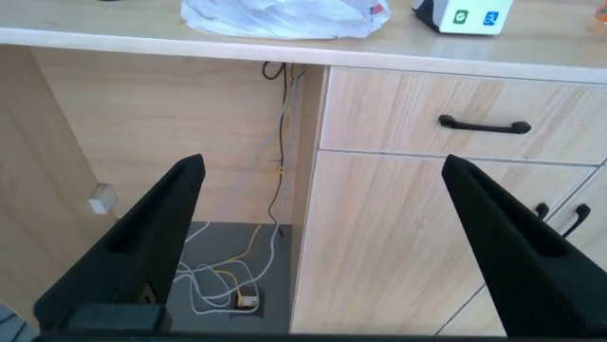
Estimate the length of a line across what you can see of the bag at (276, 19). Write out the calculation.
True size ~ 24.8 cm
Edges: (184, 19), (388, 19)
Apparent size = 388 - 184 = 204 px
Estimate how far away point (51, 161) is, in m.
0.920
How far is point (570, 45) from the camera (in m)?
0.429
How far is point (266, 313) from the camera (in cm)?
107.4
